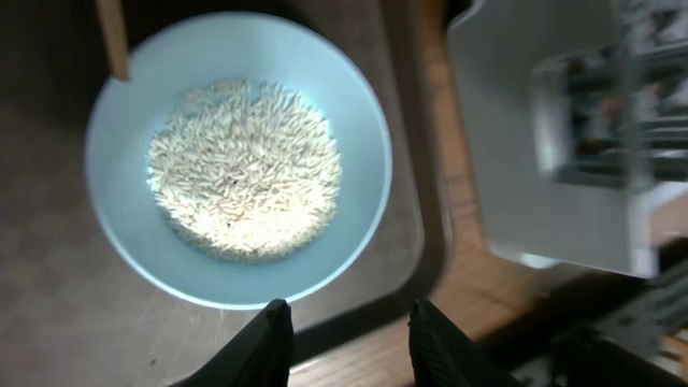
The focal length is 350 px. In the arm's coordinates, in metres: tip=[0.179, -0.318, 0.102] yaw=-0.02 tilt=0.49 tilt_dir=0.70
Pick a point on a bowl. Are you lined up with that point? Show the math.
Bowl: at (256, 47)
Where the gripper would land: (278, 237)
Gap right in the image: about -0.011 m
Gap up in the image: about 0.089 m
Image right, in the arm's axes = (cos(yaw), sin(yaw)) = (cos(-0.02), sin(-0.02)) = (1.000, -0.020)
Image up, in the arm's axes = (-sin(yaw), cos(yaw)) = (0.020, 1.000)
Move = gap right * image right + gap up * image up = -0.011 * (1.000, -0.020) + 0.089 * (0.020, 1.000) = (-0.009, 0.089) m
Target = tip + move = (0.179, -0.318) + (-0.009, 0.089) = (0.170, -0.229) m
Length of the move = sqrt((-0.009)^2 + 0.089^2) = 0.089 m
Lined up (within 0.02 m)? 0.089 >= 0.02, so no
